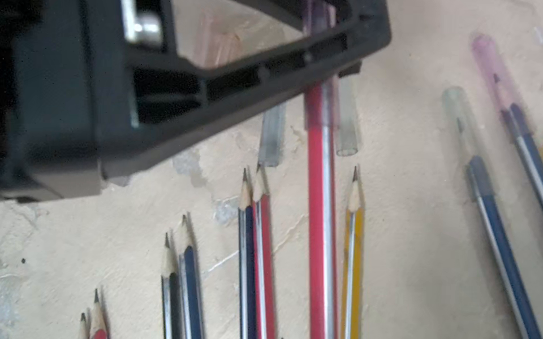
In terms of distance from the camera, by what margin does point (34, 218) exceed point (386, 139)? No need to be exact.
~0.06 metres

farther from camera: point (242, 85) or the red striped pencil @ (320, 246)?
the red striped pencil @ (320, 246)

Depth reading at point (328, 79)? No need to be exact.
~0.10 metres

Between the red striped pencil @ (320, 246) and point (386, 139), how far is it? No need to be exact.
~0.08 metres

